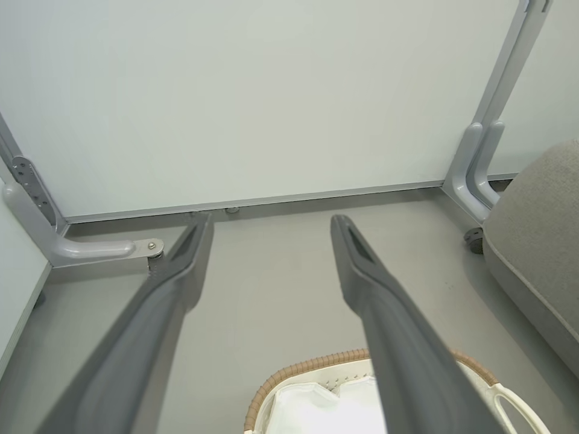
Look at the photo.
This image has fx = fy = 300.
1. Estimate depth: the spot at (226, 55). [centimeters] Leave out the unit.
47.3
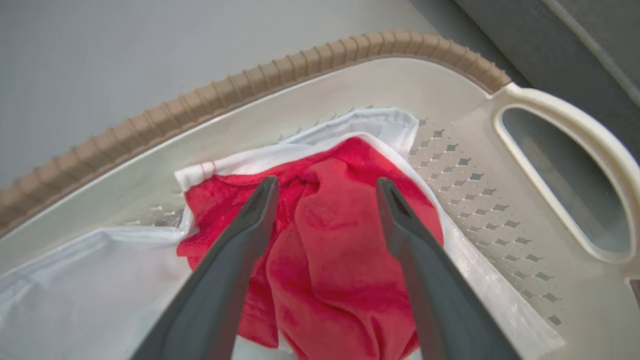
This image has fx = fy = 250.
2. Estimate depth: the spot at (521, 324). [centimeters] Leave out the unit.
15.6
